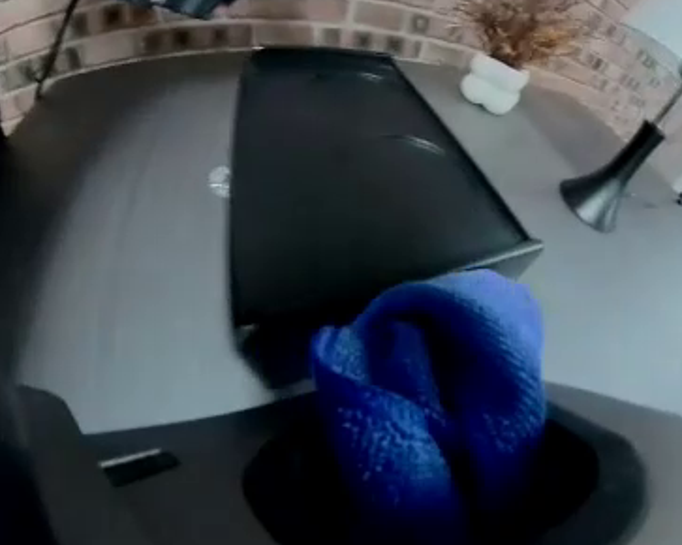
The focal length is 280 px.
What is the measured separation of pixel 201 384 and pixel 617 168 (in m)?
0.429

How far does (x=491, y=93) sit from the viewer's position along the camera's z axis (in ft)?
1.119

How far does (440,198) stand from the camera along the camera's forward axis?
14.7cm

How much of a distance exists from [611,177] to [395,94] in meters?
0.272

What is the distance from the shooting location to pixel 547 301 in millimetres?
192

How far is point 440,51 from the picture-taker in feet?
1.727

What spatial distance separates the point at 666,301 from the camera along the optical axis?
0.607ft

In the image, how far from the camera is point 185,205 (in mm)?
224

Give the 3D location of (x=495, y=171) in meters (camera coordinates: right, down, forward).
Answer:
(0.176, -0.118, 0.282)

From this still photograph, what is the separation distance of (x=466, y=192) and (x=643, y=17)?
24.6 centimetres

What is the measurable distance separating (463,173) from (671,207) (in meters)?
0.578

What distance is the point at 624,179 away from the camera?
20.3cm

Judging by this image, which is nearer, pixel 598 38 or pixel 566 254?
pixel 566 254

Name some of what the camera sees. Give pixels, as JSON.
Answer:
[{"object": "blue cloth", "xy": [431, 397]}]

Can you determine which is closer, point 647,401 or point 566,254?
point 647,401

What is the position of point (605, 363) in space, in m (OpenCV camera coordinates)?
(0.202, 0.084, 0.158)

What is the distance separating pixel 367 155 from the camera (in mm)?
163

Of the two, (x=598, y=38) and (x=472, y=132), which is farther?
(x=598, y=38)
